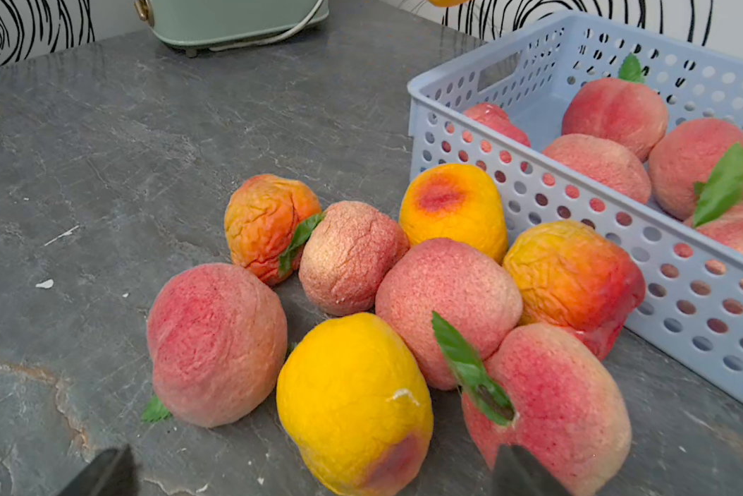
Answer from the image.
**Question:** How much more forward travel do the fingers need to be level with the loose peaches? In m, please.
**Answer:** approx. 0.095 metres

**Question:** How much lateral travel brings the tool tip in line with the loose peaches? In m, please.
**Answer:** 0.044 metres to the left

